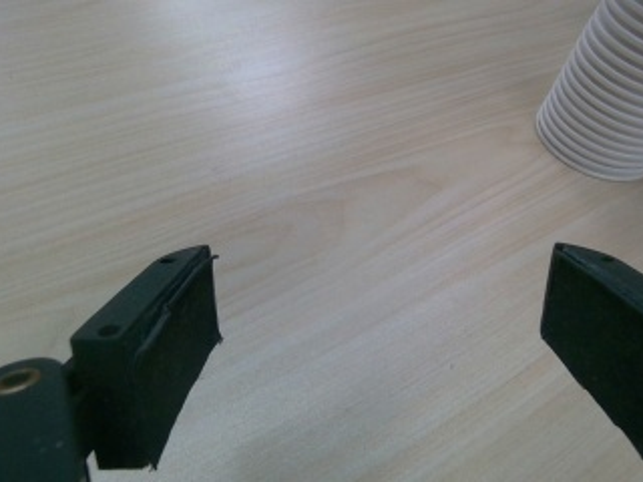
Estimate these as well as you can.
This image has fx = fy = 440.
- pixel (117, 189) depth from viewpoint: 8.5 inches
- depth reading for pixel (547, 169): 9.5 inches
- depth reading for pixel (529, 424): 6.3 inches
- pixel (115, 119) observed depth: 9.6 inches
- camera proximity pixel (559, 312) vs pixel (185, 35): pixel (559, 312)
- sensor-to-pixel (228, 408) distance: 6.3 inches
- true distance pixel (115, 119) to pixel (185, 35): 3.6 inches
